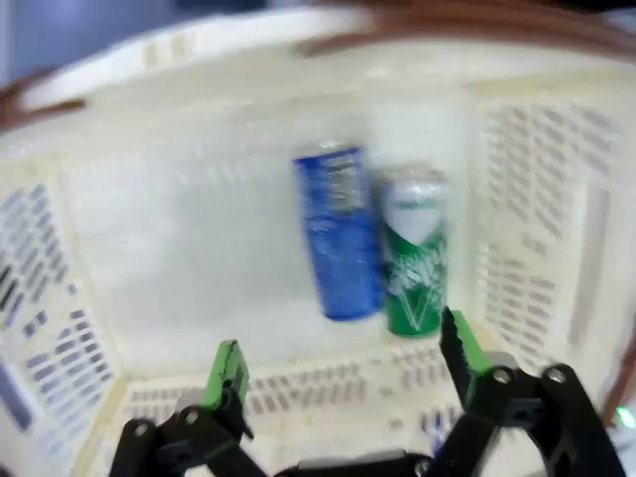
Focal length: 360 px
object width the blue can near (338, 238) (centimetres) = 5.6
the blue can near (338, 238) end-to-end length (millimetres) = 137
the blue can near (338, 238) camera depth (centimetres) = 24.9
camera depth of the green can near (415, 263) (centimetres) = 25.8
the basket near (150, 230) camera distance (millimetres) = 281
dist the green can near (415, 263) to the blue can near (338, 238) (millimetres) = 61
